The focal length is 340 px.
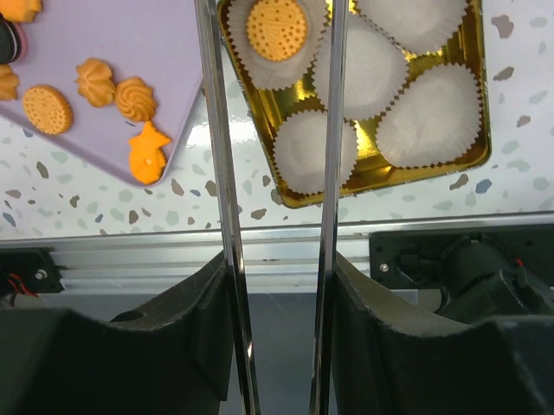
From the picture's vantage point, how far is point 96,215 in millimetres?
404

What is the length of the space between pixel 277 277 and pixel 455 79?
0.266 metres

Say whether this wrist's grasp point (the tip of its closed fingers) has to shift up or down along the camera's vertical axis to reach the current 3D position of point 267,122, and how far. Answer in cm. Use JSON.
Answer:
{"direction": "up", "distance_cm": 9.4}

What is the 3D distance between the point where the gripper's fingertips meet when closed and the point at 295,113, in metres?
0.169

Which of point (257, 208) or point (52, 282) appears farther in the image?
point (52, 282)

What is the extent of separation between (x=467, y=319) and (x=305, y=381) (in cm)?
30.2

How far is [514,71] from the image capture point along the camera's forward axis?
0.886ft

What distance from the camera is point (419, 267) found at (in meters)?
0.357

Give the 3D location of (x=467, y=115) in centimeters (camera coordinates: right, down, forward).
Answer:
(14.3, -7.6, 26.4)

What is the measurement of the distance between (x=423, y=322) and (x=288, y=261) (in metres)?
0.326

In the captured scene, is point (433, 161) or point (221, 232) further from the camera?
point (221, 232)

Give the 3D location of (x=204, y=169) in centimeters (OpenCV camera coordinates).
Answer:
(-8.2, -4.5, 35.3)

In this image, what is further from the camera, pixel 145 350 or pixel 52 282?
pixel 52 282

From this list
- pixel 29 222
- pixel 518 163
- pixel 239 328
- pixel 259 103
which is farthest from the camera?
pixel 29 222

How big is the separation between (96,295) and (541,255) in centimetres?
53.2

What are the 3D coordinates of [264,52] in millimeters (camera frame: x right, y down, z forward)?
(-16, -131, 276)

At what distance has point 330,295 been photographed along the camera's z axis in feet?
0.380

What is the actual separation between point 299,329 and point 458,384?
0.412 m

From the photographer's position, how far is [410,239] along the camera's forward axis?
1.137ft

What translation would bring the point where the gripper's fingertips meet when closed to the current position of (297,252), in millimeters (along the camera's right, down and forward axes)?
(16, 27, 233)

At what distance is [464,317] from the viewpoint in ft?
0.796

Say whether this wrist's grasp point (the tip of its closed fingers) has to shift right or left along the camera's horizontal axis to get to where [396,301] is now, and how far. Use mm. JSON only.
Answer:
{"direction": "right", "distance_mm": 30}

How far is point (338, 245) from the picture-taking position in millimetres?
370

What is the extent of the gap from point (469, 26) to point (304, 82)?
4.80 inches

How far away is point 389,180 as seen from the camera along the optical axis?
0.298 m

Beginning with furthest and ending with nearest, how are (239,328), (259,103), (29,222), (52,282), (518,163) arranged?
(52,282) > (29,222) > (518,163) > (259,103) > (239,328)

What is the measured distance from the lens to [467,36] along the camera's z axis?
239mm
